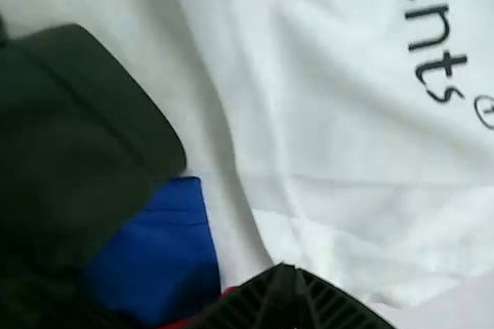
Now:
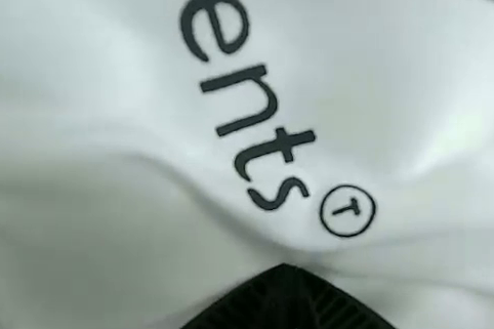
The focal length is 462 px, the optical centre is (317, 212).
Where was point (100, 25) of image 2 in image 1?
out of view
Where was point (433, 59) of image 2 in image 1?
out of view
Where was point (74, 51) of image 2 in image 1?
out of view
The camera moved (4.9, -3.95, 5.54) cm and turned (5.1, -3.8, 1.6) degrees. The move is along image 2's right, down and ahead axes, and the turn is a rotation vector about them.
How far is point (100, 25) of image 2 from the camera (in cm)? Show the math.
Match in image 1: out of view, so can't triangulate
Depth ≈ 9.3 cm
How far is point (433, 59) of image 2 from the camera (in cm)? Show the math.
Match in image 1: out of view, so can't triangulate
Depth ≈ 9.9 cm
